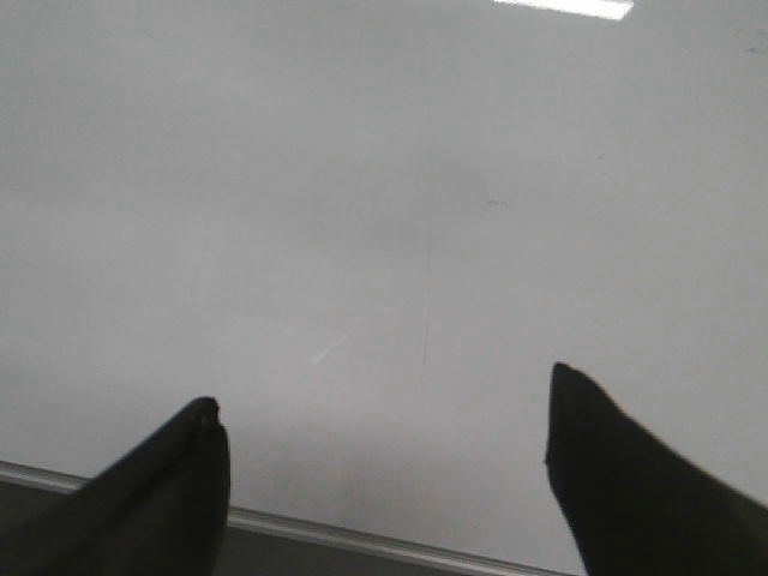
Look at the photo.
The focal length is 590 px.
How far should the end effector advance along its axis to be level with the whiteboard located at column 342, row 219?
Estimated 20.1 cm.
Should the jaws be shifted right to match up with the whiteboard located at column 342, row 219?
No
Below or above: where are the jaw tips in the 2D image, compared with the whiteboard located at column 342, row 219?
The jaw tips appear below the whiteboard located at column 342, row 219 in the 2D image.
